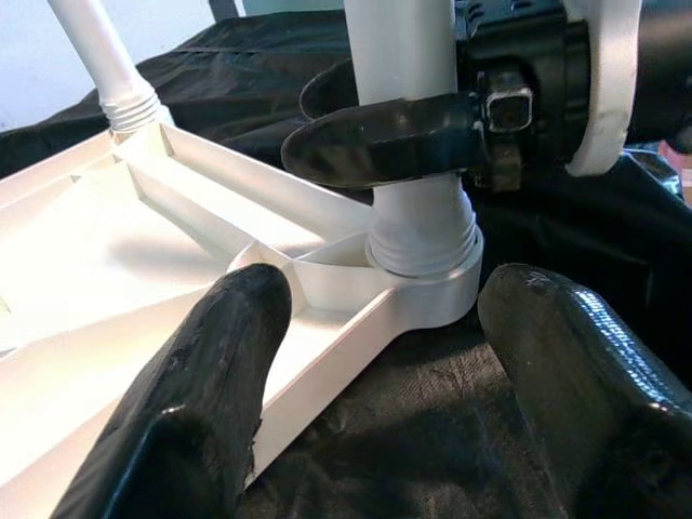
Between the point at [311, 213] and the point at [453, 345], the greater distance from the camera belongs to the point at [311, 213].
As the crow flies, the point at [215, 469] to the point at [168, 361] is 17 millimetres.
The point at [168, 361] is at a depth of 64 millimetres.
